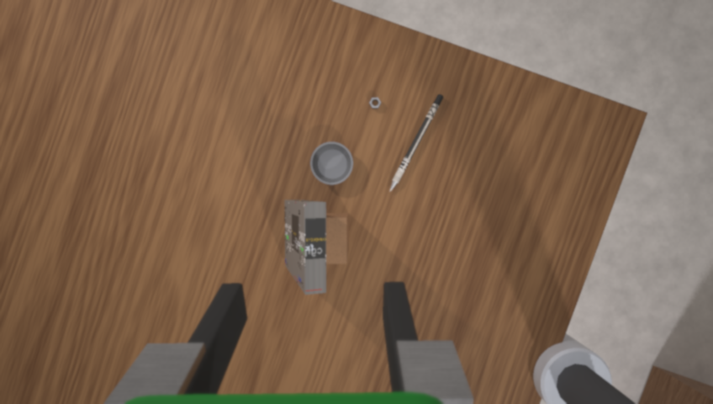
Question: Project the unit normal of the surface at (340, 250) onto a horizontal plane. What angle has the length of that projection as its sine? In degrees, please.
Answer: 0

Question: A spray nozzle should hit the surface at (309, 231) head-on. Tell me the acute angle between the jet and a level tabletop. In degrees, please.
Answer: 71

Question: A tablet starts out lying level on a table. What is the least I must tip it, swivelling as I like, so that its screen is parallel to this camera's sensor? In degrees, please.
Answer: 1

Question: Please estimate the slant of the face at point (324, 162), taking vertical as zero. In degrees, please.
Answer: 90

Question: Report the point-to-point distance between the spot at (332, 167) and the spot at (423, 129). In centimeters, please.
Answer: 12.5

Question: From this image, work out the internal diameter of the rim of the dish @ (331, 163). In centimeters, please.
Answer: 4.8

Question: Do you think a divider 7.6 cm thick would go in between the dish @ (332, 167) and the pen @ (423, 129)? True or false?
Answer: False.

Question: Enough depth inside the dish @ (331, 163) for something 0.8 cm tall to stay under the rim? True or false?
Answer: True.

